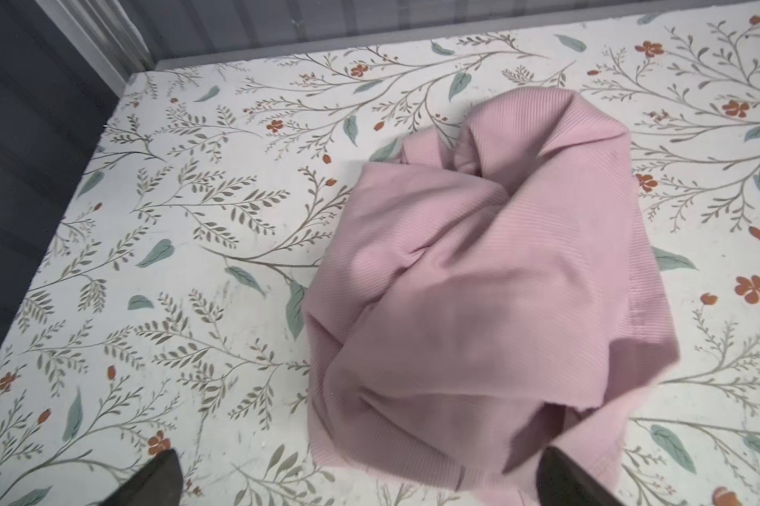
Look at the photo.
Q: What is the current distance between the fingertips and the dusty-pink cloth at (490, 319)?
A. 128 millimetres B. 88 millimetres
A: B
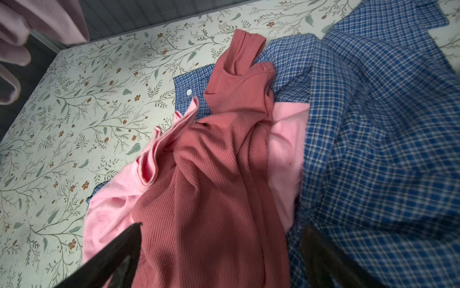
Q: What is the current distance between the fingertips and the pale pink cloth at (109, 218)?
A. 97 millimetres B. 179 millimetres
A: B
